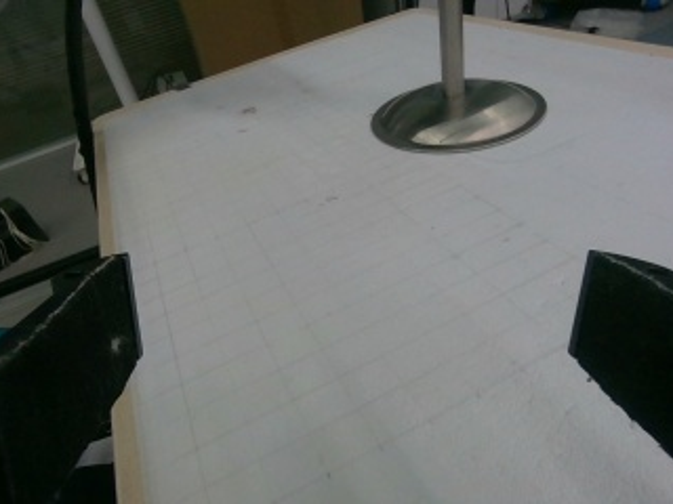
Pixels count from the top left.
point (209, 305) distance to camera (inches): 10.7
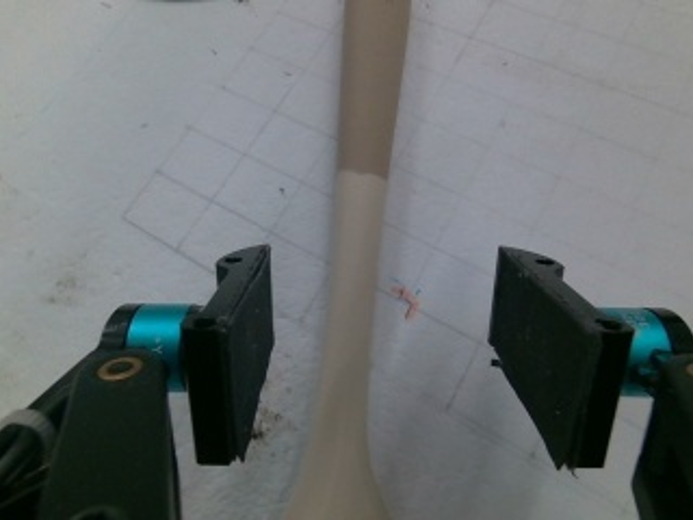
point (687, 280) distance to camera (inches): 5.3
